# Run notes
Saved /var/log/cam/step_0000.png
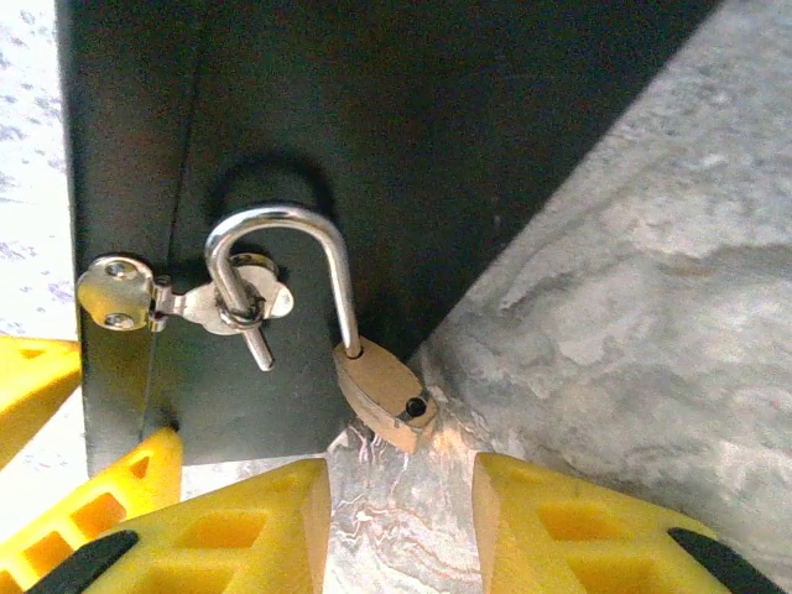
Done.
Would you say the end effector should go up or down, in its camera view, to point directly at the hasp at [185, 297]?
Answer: Up.
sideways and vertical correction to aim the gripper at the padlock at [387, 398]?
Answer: 0.4 cm to the left / 0.0 cm up.
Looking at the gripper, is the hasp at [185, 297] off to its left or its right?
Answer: Left.
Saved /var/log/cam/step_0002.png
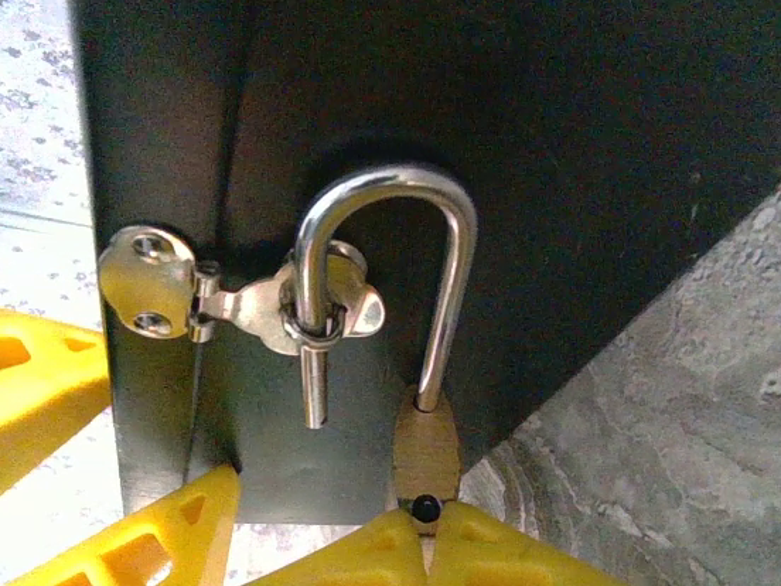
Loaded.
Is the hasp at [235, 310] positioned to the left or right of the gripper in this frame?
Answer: Left.
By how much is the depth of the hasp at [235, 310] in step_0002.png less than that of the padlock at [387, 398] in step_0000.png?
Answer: 3.4 cm.
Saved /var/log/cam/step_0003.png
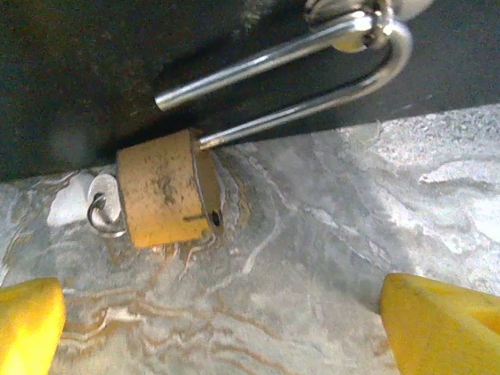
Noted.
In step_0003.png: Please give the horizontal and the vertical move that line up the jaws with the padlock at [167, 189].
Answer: 1.5 cm to the left / 2.7 cm up.
